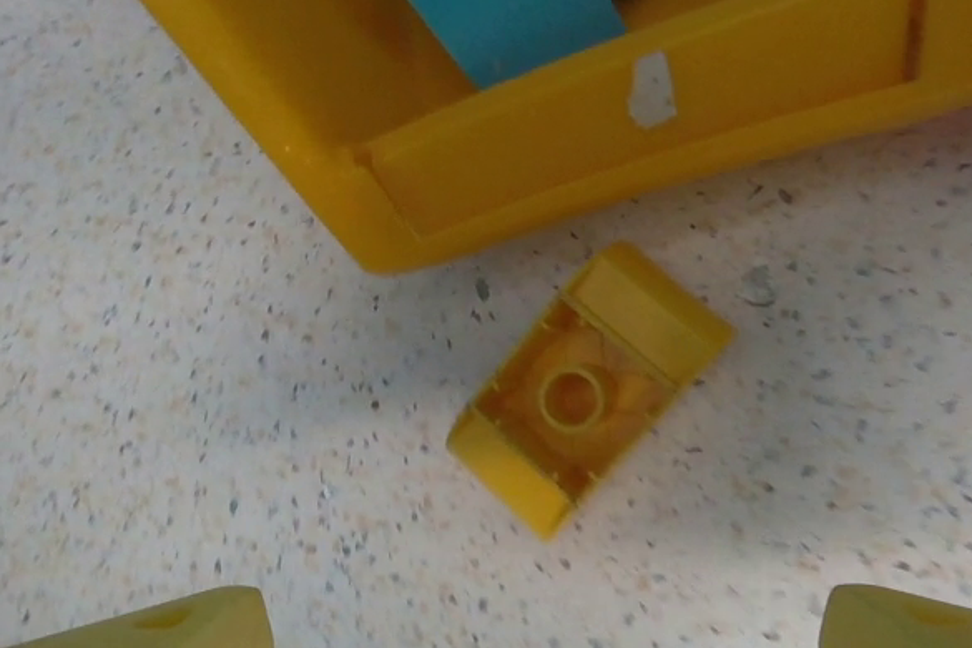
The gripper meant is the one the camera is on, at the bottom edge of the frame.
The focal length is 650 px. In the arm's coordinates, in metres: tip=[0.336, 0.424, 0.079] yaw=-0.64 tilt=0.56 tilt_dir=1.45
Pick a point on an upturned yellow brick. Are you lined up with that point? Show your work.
Upturned yellow brick: pixel (585, 389)
Going straight down, the gripper lands at: (621, 531)
Offset right in the image ≈ -0.003 m
Offset up in the image ≈ 0.033 m
Image right, in the arm's axes = (cos(yaw), sin(yaw)) = (cos(-0.64), sin(-0.64)) = (0.802, -0.597)
Image up, in the arm's axes = (-sin(yaw), cos(yaw)) = (0.597, 0.802)
Move = offset right × image right + offset up × image up = -0.003 × (0.802, -0.597) + 0.033 × (0.597, 0.802) = (0.017, 0.028) m
Target = tip + move = (0.336, 0.424) + (0.017, 0.028) = (0.353, 0.452) m
Length of the move = √(0.017² + 0.028²) = 0.033 m
Lined up (within 0.02 m)? 0.033 ≥ 0.02, so no
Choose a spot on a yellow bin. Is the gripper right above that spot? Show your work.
Yellow bin: pixel (549, 123)
Going straight down, the gripper lands at: (621, 531)
Offset right in the image ≈ -0.002 m
Offset up in the image ≈ 0.078 m
Image right, in the arm's axes = (cos(yaw), sin(yaw)) = (cos(-0.64), sin(-0.64)) = (0.802, -0.597)
Image up, in the arm's axes = (-sin(yaw), cos(yaw)) = (0.597, 0.802)
Move = offset right × image right + offset up × image up = -0.002 × (0.802, -0.597) + 0.078 × (0.597, 0.802) = (0.045, 0.064) m
Target = tip + move = (0.336, 0.424) + (0.045, 0.064) = (0.381, 0.488) m
Length of the move = √(0.045² + 0.064²) = 0.078 m
Lined up (within 0.02 m)? 0.078 ≥ 0.02, so no
